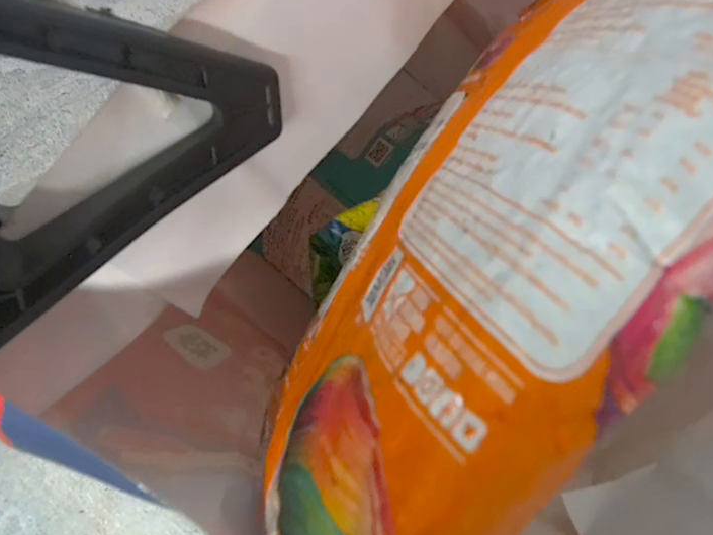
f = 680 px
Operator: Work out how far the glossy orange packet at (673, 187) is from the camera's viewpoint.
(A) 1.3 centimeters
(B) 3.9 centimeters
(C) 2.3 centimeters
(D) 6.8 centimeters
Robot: D
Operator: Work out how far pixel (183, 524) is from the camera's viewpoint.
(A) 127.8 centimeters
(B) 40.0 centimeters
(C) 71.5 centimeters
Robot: B
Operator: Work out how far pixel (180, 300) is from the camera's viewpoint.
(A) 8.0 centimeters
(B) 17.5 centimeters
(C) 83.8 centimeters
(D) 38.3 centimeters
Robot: B
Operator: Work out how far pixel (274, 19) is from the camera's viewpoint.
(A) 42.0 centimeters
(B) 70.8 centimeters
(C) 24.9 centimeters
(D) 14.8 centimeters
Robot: D
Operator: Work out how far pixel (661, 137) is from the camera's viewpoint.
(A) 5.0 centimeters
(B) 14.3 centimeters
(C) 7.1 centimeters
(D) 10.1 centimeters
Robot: C
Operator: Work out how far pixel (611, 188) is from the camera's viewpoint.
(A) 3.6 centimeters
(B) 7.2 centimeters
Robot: B
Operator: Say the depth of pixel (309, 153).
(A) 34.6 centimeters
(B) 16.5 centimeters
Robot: B
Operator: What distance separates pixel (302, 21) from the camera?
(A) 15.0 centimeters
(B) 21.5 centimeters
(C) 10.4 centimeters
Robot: A
